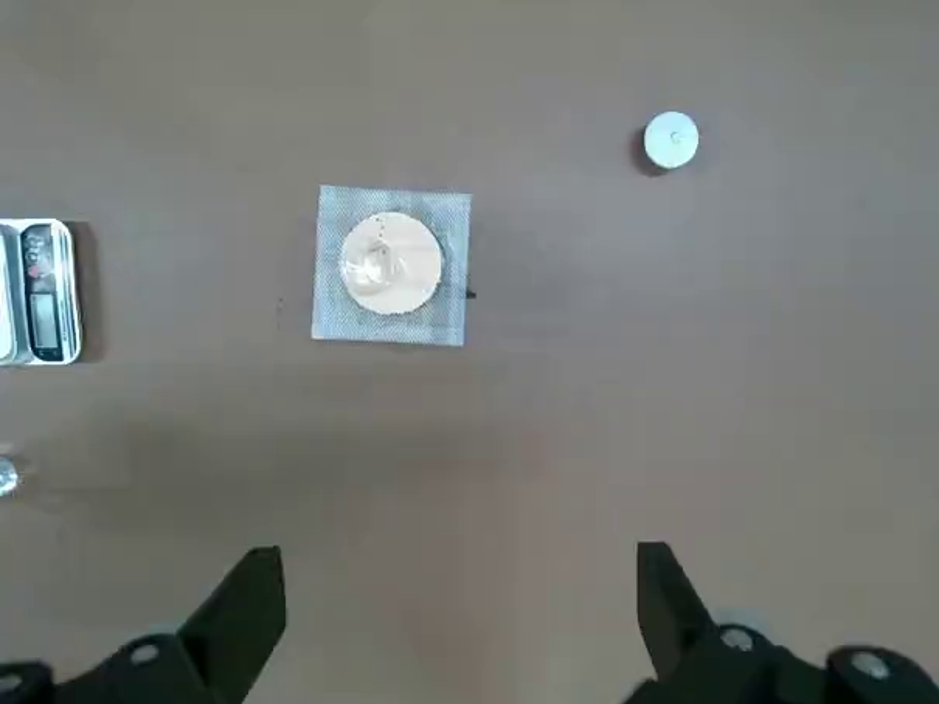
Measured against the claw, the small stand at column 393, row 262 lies left.
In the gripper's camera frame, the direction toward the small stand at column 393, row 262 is up.
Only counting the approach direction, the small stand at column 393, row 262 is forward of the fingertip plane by 348 millimeters.
